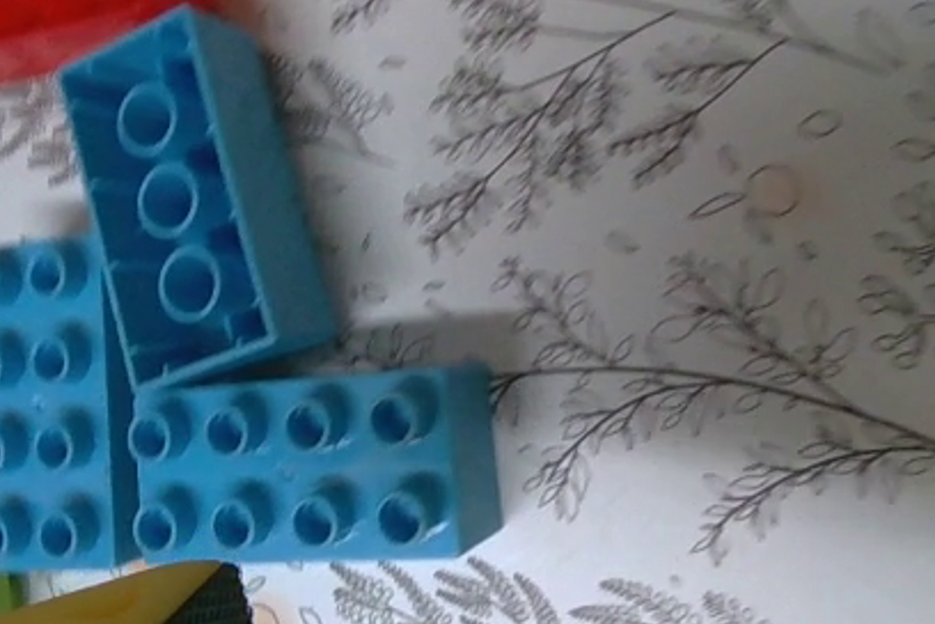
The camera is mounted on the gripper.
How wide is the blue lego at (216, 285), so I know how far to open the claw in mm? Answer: 36mm
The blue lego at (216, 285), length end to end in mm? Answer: 64mm
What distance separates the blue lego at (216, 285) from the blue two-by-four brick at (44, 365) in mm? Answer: 42mm
